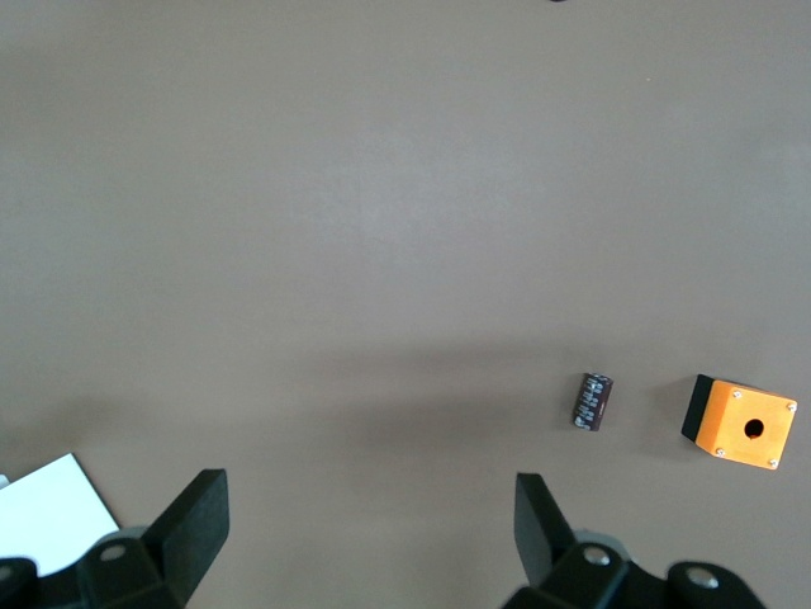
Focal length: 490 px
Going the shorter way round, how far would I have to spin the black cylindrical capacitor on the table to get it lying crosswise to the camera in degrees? 76
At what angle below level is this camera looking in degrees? 84
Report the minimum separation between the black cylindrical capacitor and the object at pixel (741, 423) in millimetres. 102
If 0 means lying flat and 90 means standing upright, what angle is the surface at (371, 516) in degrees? 0
